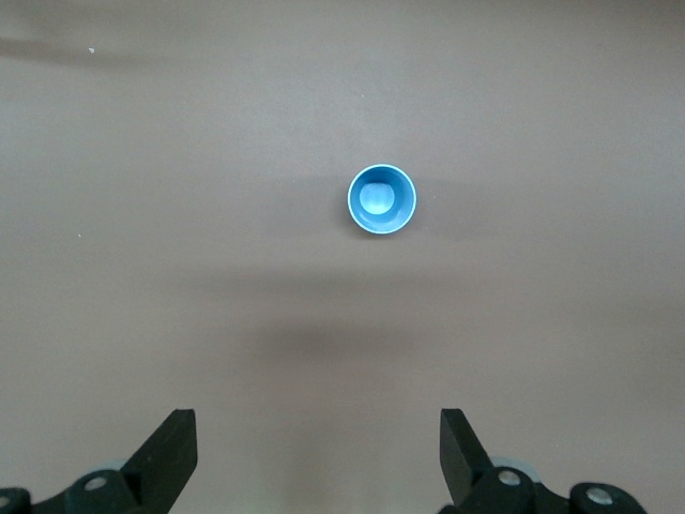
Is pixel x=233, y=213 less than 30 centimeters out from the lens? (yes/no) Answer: no
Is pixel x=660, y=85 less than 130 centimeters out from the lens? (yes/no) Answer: yes
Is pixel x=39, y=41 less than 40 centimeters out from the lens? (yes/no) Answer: no
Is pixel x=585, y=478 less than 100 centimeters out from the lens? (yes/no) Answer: yes
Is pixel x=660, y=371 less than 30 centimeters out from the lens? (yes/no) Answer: no
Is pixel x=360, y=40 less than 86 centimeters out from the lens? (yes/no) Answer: yes
